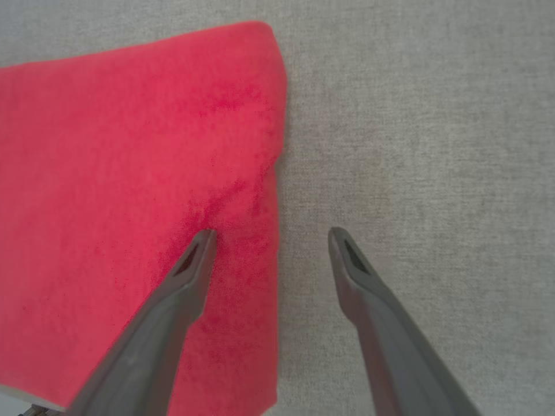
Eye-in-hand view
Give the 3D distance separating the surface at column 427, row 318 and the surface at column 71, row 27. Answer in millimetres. 241 mm
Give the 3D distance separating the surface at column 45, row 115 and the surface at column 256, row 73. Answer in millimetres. 100 mm
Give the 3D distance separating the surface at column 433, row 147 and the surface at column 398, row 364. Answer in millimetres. 93 mm
